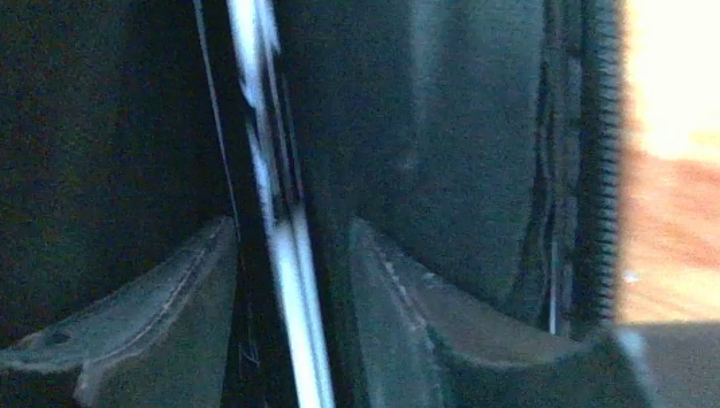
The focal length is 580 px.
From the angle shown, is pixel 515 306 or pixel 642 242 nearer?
pixel 642 242

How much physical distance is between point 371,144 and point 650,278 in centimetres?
5.8

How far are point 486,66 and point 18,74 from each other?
80mm

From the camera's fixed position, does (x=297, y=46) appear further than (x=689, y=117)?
Yes

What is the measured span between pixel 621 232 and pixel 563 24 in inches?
1.21

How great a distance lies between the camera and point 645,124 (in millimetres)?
78

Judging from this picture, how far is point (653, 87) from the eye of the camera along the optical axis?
7.6cm

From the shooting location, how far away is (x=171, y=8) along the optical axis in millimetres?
119

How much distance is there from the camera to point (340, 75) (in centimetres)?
12.0

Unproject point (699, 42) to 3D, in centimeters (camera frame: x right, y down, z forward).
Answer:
(4.0, -1.9, 7.0)

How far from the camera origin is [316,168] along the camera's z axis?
13.1 centimetres

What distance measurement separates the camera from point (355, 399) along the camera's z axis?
0.144 m

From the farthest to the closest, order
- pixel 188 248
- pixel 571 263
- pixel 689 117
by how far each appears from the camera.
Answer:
pixel 188 248 → pixel 571 263 → pixel 689 117

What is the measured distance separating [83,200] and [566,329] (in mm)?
90

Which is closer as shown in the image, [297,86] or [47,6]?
[47,6]

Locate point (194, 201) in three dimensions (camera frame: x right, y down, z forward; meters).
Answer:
(-0.038, -0.001, 0.131)

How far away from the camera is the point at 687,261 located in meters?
0.078

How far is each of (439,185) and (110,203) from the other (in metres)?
0.066

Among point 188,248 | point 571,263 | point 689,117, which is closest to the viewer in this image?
point 689,117

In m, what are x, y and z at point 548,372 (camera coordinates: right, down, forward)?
(0.012, 0.011, 0.039)

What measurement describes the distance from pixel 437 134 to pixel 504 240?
2.3 centimetres

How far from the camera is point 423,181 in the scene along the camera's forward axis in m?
0.115

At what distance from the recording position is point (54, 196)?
10.2 cm
